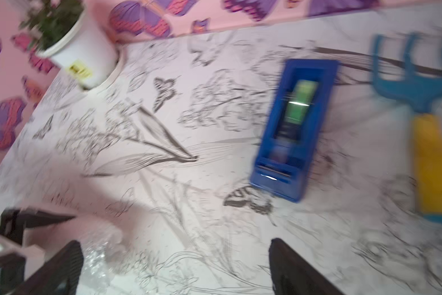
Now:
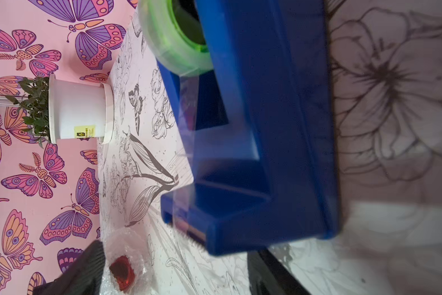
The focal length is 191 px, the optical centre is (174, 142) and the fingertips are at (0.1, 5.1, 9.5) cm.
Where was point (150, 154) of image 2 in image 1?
[168, 132]
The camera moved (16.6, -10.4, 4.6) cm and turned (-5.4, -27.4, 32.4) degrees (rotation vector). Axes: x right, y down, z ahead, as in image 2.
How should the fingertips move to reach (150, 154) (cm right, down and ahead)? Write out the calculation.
In image 1: (168, 132)
Lens distortion: small
Without the rotation = (168, 132) rotated by (5.4, 27.4, -32.4) degrees = (250, 91)
Shift in x = 250 − 150 = 100 px
Pixels from centre = 250 − 174 = 76 px
Depth = (focal length × move right − pixels from centre × move ahead) ÷ shift = (191 × 16.6 − 76 × 4.6) ÷ 100 = (3170.6 − 349.6) ÷ 100 = 2821 ÷ 100 = 28.2 cm
Right of the camera ≈ -3.5 cm
Down from the camera ≈ 1.5 cm
Offset = (right, down, depth) − fingertips = (-3.5, 1.5, 28.2) − (0.1, 5.1, 9.5) = (-3.6, -3.6, 18.7) cm
Is that point where the fingertips would close? no
